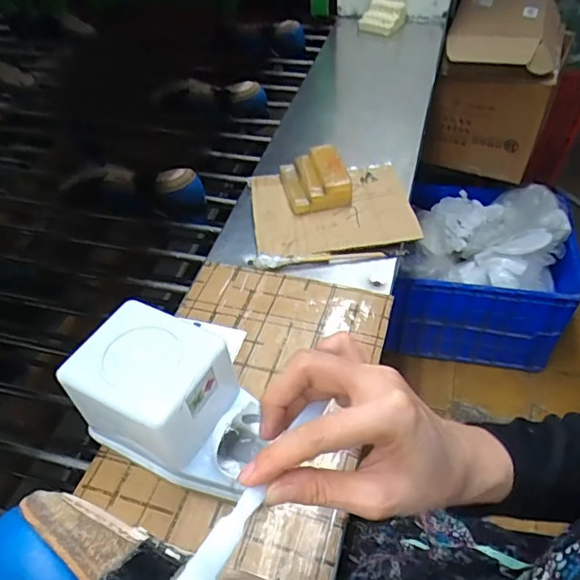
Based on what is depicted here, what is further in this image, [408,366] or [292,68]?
[408,366]

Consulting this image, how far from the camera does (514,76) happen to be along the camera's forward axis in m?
1.21

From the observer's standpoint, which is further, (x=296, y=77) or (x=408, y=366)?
(x=408, y=366)

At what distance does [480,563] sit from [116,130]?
3.370ft

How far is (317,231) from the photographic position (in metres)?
0.67

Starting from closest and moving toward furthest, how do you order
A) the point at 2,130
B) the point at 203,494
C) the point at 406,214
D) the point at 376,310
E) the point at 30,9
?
the point at 203,494 → the point at 376,310 → the point at 406,214 → the point at 2,130 → the point at 30,9

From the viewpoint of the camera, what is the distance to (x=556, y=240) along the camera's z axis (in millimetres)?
1376

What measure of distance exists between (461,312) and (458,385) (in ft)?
0.82

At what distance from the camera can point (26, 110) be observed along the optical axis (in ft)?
3.72

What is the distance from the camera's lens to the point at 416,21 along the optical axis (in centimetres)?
119.7

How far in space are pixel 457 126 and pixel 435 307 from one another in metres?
0.50

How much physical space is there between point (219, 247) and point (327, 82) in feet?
1.88

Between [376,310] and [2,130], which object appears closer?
[376,310]

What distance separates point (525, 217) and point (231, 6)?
916mm

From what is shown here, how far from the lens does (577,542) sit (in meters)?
0.23

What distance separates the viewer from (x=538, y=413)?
1.45 meters

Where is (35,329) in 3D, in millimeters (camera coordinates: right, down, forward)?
(-512, 80, 1021)

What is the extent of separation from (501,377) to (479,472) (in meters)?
1.34

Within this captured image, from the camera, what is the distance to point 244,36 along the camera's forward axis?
1.18m

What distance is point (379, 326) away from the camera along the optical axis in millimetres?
555

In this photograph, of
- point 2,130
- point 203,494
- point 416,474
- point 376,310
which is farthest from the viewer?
point 2,130

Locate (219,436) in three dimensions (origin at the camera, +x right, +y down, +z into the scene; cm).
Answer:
(-5.8, 12.1, 41.1)

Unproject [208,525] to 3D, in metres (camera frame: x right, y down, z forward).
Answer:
(-0.068, 0.198, 0.414)
